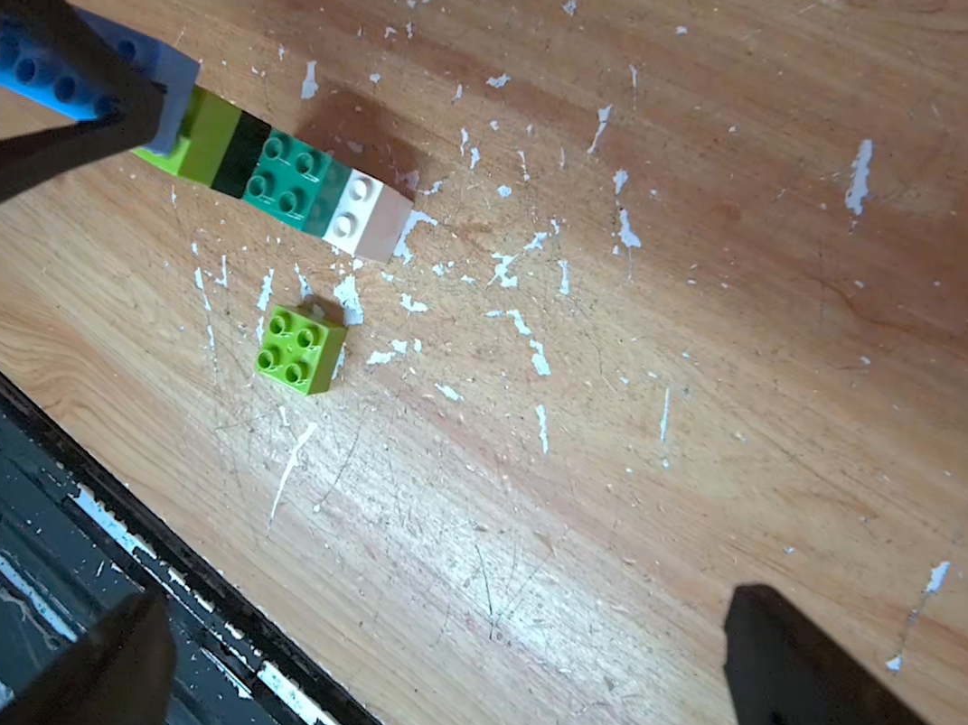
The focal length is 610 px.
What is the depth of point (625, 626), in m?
0.25
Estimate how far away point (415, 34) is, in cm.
30.5
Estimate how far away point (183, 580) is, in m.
0.32
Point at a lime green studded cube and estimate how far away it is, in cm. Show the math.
Position in the image: (299, 347)
Edges: (263, 340), (335, 364)
Span in the image = √((335 − 263)² + (364 − 340)²) = 76 px
Real span ≈ 3.6 cm
Depth = focal length × real span / span in the image = 610 × 3.6 / 76 = 28.9 cm
